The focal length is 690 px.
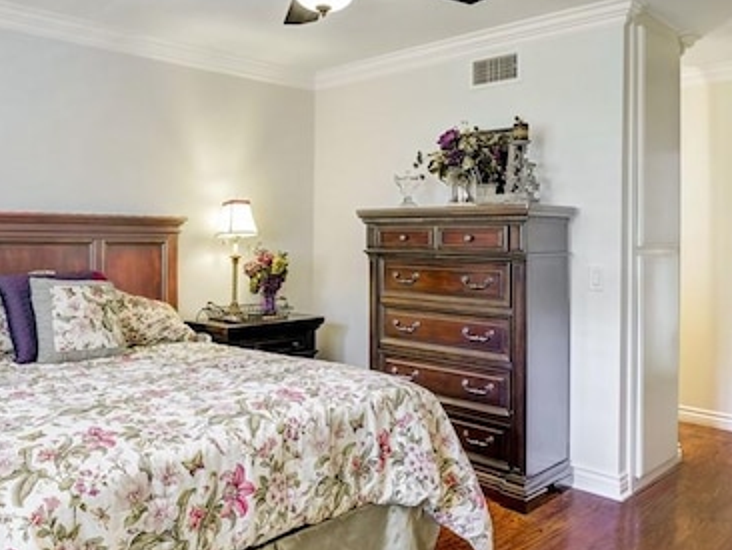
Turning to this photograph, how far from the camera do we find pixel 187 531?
1995 millimetres

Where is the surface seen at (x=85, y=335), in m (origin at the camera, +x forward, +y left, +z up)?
(3.09, 1.25, -0.26)

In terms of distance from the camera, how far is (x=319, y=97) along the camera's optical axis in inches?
201

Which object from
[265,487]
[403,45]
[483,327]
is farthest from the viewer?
[403,45]

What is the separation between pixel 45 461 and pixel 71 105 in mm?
2617

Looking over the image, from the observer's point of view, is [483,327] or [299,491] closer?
[299,491]

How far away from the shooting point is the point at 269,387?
2.53 m

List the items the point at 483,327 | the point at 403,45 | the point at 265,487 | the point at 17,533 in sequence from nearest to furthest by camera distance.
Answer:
the point at 17,533 → the point at 265,487 → the point at 483,327 → the point at 403,45

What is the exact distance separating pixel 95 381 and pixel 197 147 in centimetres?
214

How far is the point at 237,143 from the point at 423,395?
101 inches

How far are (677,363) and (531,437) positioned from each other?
1.25m

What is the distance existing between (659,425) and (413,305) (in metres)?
1.52

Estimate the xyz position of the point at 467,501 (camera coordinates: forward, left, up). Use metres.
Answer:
(2.76, -0.39, -0.86)

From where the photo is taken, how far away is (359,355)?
4956 millimetres

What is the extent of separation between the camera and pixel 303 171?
5072 millimetres

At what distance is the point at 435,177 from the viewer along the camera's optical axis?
14.5 feet

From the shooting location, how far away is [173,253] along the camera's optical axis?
4.21m

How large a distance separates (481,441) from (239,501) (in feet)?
5.93

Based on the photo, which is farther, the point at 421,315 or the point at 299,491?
the point at 421,315

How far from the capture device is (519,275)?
136 inches

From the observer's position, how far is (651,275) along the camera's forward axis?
381cm

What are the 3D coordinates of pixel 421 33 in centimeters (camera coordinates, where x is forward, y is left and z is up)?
(404, -33, 145)

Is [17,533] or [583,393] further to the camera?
[583,393]
